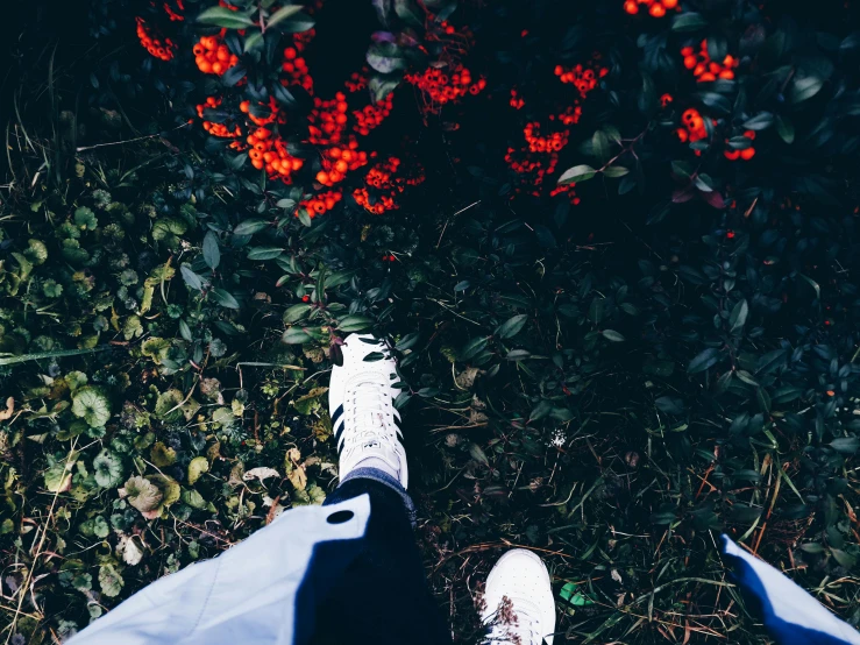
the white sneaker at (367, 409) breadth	0.11 m
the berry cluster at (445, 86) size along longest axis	0.08 m
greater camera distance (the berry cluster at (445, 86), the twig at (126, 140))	the twig
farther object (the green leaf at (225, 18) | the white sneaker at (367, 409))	the white sneaker
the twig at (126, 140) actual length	0.20 m
